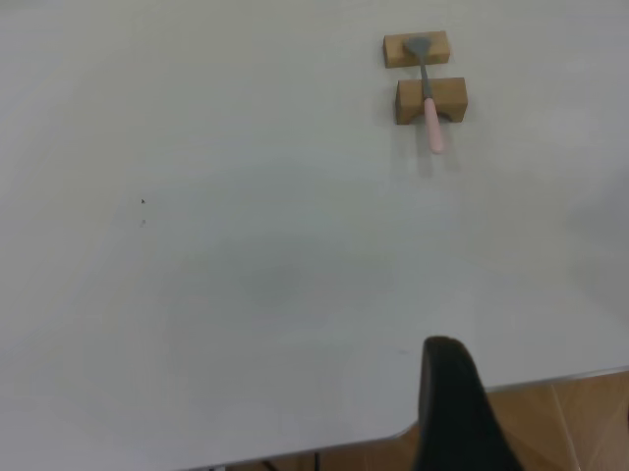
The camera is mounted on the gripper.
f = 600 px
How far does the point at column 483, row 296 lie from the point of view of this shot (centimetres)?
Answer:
Approximately 49.3 cm
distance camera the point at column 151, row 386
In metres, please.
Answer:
Approximately 0.470 m
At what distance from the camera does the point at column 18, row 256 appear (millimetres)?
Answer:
Approximately 524 mm
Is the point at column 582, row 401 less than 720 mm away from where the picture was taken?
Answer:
No
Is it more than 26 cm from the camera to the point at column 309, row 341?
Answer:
Yes
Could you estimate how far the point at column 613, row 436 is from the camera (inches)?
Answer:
Approximately 52.2 in
